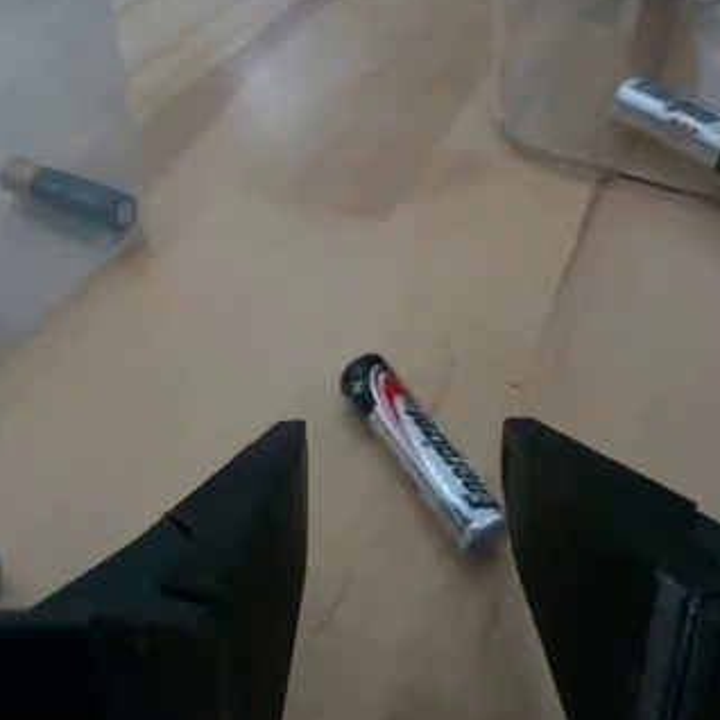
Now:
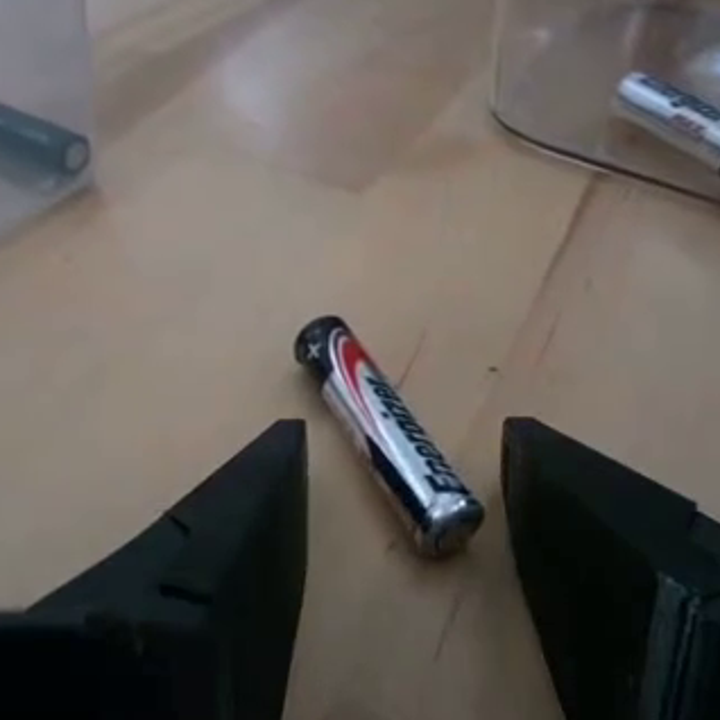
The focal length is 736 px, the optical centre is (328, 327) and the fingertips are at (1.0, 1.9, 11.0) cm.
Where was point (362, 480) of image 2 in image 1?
[407, 499]
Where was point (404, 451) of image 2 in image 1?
[442, 474]
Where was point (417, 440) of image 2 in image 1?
[454, 463]
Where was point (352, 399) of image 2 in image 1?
[394, 429]
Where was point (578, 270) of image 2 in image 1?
[588, 281]
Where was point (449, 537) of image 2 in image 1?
[485, 547]
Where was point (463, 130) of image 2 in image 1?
[472, 143]
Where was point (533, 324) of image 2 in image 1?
[549, 339]
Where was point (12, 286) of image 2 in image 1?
[87, 343]
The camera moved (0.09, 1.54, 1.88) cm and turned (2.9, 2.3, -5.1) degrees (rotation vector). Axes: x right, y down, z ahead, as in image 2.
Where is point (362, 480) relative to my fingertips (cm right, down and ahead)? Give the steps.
Same point in image 1: (407, 499)
Lens distortion: small
Without the rotation = (407, 499) rotated by (-2.9, -2.3, 5.1) degrees = (361, 543)
Disparity in y = 543 - 480 = 63 px
Pixels from centre = 543 - 327 = 216 px
Depth = (focal length * move down - pixels from centre * move ahead) / disparity = (736 * 1.54 - 216 * 1.88) / 63 = (1133.44 - 406.08) / 63 = 727.36 / 63 = 11.5 cm
Right of the camera = (x - centre x) * depth / focal length = (362 - 328) * 11.5 / 736 = 0.5 cm
Down from the camera = (y - centre y) * depth / focal length = (480 - 327) * 11.5 / 736 = 2.4 cm
Offset = (right, down, depth) - fingertips = (0.5, 2.4, 11.5) - (1.0, 1.9, 11.0) = (-0.5, 0.5, 0.5) cm
Between the fingers? yes
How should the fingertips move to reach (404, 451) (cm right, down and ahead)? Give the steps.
Same point in image 1: (442, 474)
Lens distortion: small
Without the rotation = (442, 474) rotated by (-2.9, -2.3, 5.1) degrees = (398, 521)
Disparity in y = 521 - 451 = 70 px
Pixels from centre = 521 - 327 = 194 px
Depth = (focal length * move down - pixels from centre * move ahead) / disparity = (736 * 1.54 - 194 * 1.88) / 70 = (1133.44 - 364.72) / 70 = 768.72 / 70 = 11.0 cm
Right of the camera = (x - centre x) * depth / focal length = (404 - 328) * 11.0 / 736 = 1.1 cm
Down from the camera = (y - centre y) * depth / focal length = (451 - 327) * 11.0 / 736 = 1.9 cm
Offset = (right, down, depth) - fingertips = (1.1, 1.9, 11.0) - (1.0, 1.9, 11.0) = (0.1, 0.0, 0.0) cm
Between the fingers? yes
